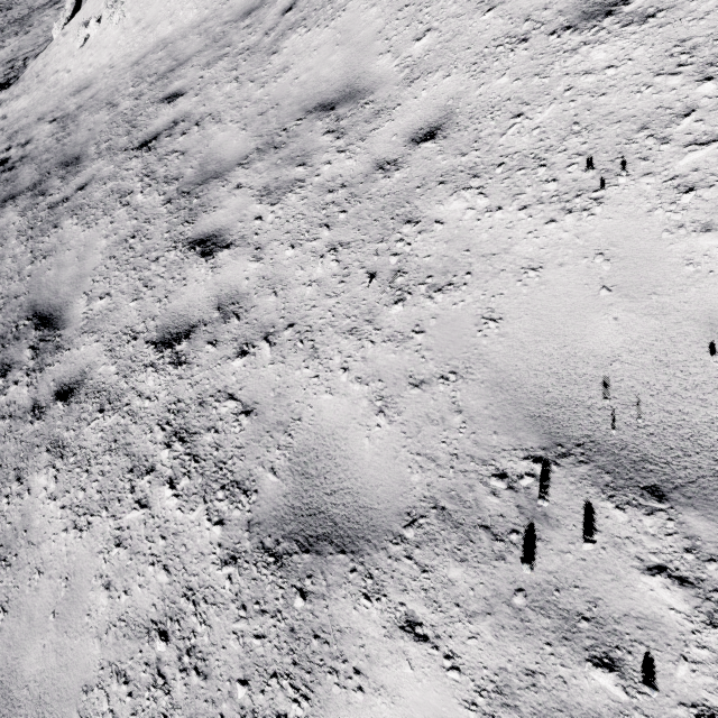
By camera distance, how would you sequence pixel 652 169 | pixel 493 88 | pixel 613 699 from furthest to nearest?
pixel 493 88
pixel 652 169
pixel 613 699

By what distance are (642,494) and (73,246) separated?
6.53 m

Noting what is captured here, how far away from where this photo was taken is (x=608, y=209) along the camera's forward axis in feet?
6.73

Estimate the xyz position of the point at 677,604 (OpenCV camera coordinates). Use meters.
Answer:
(1.27, 0.98, 1.43)

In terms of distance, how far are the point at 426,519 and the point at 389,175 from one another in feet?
8.61

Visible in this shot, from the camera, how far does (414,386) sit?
7.23 ft

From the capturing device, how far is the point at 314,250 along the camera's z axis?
3.02 metres

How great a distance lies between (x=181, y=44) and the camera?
6895 millimetres

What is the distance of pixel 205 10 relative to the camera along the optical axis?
707cm

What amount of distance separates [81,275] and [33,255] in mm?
1742

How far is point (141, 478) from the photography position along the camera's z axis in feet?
8.98

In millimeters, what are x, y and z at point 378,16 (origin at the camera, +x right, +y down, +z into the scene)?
(206, -3602, 3773)

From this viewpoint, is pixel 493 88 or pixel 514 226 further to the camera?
pixel 493 88

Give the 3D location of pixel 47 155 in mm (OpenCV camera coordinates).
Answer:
(-6355, -4156, 7328)

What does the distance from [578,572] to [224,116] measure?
5.92m

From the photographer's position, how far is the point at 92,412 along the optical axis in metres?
3.28

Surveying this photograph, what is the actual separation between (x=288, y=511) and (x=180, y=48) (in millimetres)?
8742

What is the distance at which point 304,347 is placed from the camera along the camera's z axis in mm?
2650

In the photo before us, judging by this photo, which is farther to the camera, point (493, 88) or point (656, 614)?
point (493, 88)

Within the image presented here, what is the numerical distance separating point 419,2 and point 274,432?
4222 mm

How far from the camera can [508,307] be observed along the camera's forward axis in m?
2.14

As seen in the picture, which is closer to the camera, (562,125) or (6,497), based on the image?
(562,125)

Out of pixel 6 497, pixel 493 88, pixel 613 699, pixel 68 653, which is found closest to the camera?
pixel 613 699
